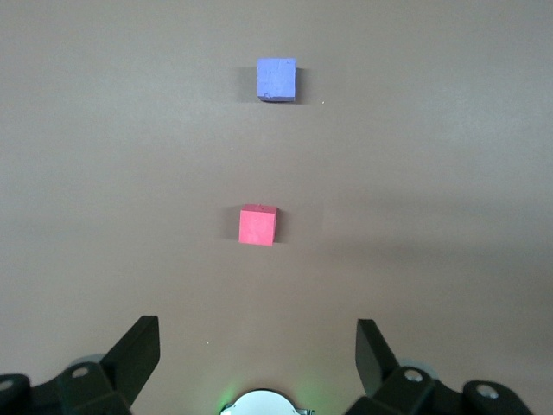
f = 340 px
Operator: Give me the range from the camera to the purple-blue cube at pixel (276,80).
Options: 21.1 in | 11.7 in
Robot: 21.1 in
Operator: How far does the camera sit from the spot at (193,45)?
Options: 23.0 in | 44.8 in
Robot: 23.0 in
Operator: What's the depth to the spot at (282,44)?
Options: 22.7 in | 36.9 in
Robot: 22.7 in
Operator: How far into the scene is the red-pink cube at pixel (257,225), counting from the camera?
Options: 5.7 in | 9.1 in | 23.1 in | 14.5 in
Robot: 23.1 in
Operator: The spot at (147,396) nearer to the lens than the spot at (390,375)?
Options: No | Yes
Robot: No
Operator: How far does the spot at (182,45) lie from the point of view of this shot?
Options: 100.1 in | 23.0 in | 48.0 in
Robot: 23.0 in
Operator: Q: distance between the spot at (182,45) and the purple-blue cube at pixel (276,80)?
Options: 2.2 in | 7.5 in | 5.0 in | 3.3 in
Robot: 7.5 in
